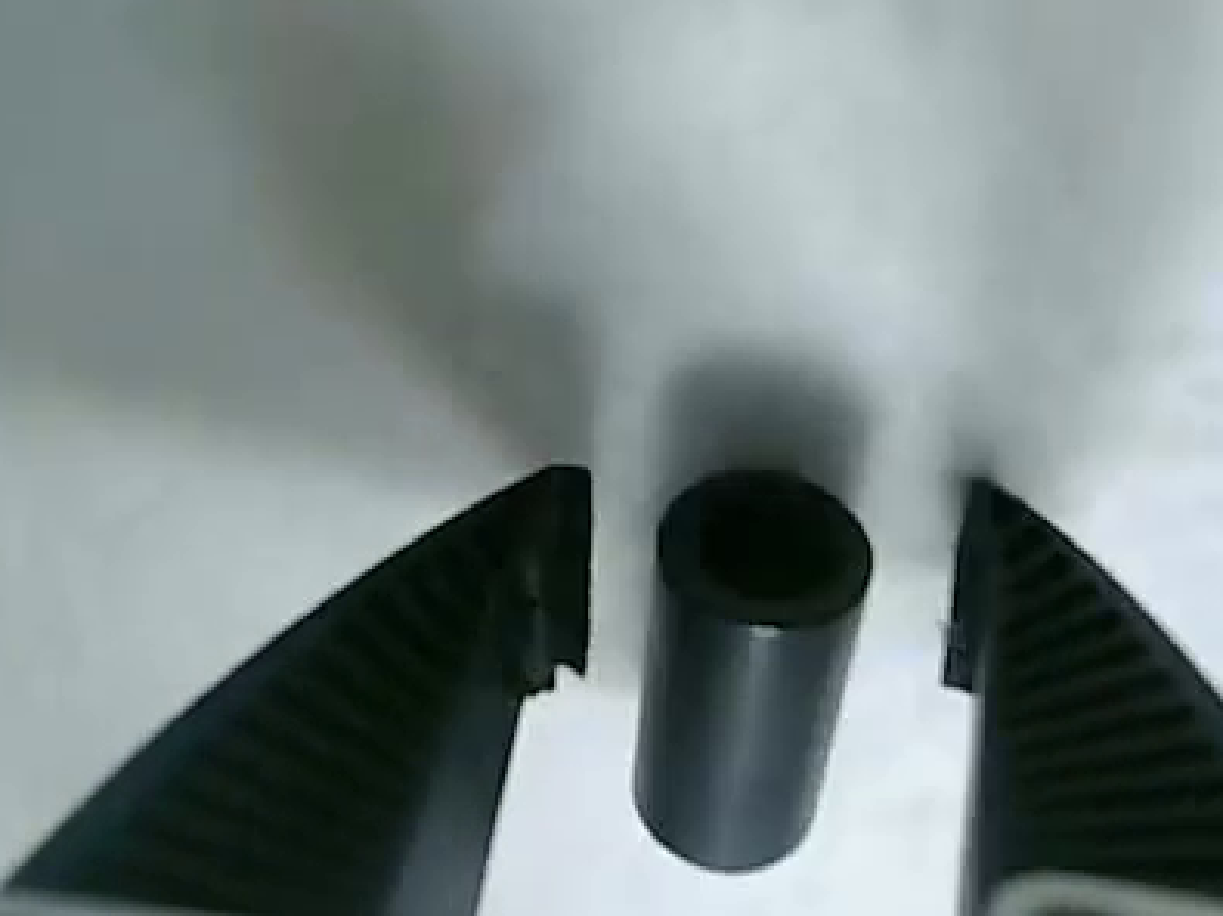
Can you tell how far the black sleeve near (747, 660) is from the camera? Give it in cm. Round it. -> ~12 cm.
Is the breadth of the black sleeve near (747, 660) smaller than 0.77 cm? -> No.
